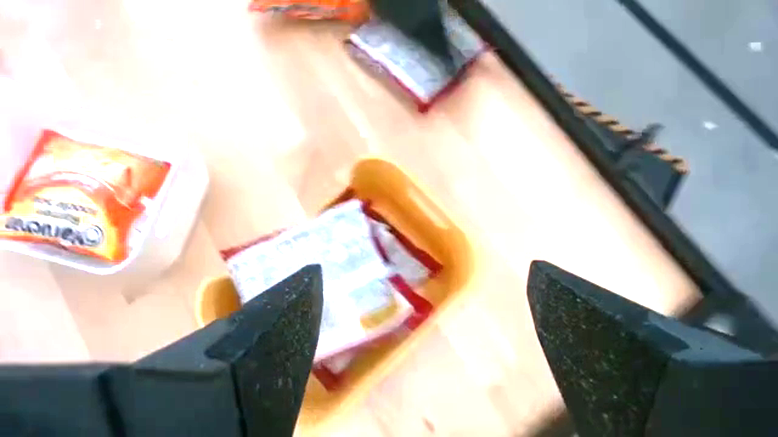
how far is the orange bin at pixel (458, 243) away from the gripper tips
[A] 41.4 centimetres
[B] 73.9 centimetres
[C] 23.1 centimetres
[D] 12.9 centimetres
C
